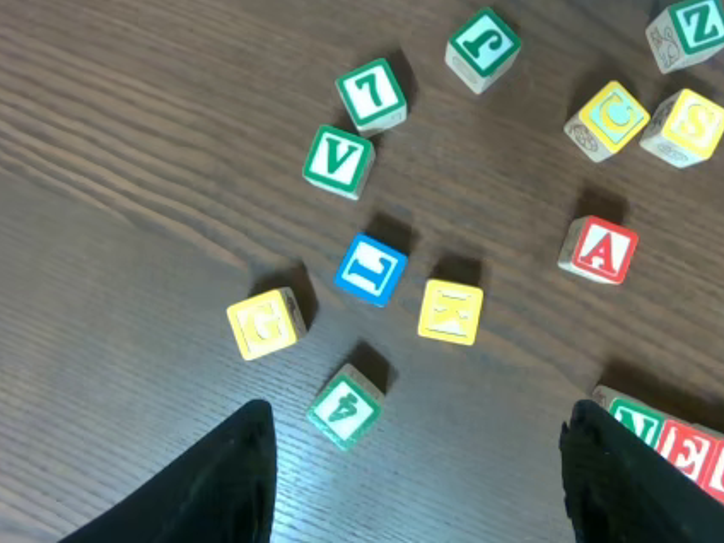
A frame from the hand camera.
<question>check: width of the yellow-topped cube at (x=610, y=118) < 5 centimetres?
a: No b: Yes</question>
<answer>b</answer>
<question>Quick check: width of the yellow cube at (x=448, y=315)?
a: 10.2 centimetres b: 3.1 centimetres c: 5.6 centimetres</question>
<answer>b</answer>
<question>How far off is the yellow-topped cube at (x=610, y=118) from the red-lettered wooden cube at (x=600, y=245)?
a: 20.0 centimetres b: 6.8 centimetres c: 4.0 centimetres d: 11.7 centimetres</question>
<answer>b</answer>
